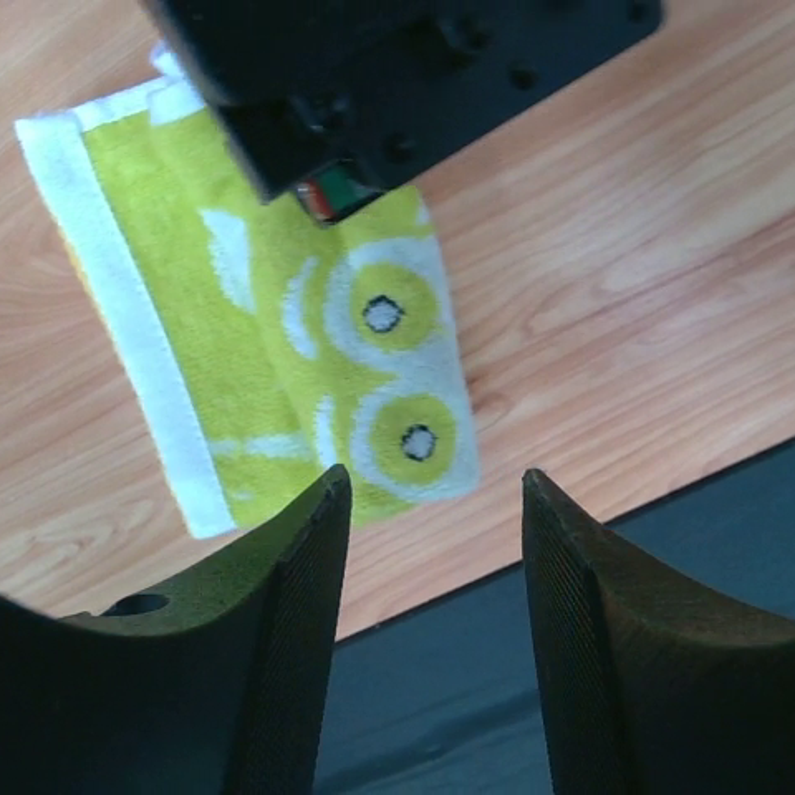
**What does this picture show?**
A gripper's black fingers are seen over a folded yellow-green and white cloth with a cartoon-like design, lying on a wood-grain surface, with another dark device partly above it.

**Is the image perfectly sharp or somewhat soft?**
Somewhat soft

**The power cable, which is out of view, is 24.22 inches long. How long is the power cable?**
24.22 inches

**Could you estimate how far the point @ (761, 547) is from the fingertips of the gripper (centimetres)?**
13.8 cm

